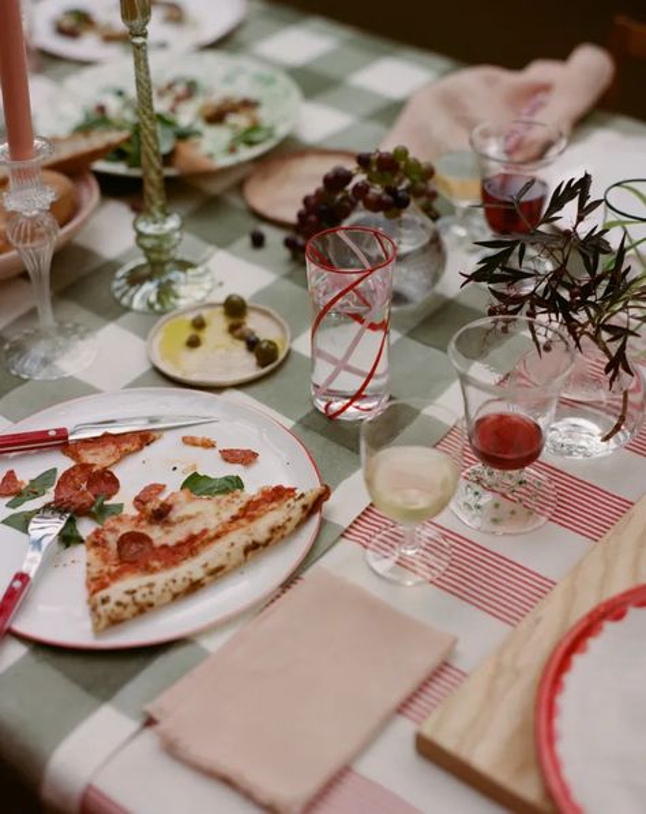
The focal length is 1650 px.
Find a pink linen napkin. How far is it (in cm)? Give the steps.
Position in the image: (299, 691)
Edges: (181, 760), (416, 621)
Apparent size = √((416 - 181)² + (760 - 621)²) = 273 px
Actual size ≈ 15.4 cm
Depth = focal length · actual size / apparent size = 1650 · 15.4 / 273 = 93.1 cm
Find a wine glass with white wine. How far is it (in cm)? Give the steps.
Position in the image: (410, 486)
Edges: (408, 584), (413, 400)
Apparent size = √((413 - 408)² + (584 - 400)²) = 184 px
Actual size ≈ 11.3 cm
Depth = focal length · actual size / apparent size = 1650 · 11.3 / 184 = 101.3 cm
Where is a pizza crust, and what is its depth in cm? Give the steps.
Position in the image: (194, 567)
Edges: (90, 603), (327, 494)
Apparent size = √((327 - 90)² + (603 - 494)²) = 261 px
Actual size ≈ 15.9 cm
Depth = focal length · actual size / apparent size = 1650 · 15.9 / 261 = 100.5 cm
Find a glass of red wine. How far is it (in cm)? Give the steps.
Position in the image: (509, 420)
Edges: (503, 532), (511, 317)
Apparent size = √((511 - 503)² + (532 - 317)²) = 215 px
Actual size ≈ 13.9 cm
Depth = focal length · actual size / apparent size = 1650 · 13.9 / 215 = 106.7 cm
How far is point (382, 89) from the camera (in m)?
1.60
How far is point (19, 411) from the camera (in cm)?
116.2
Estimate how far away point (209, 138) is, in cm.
148.6
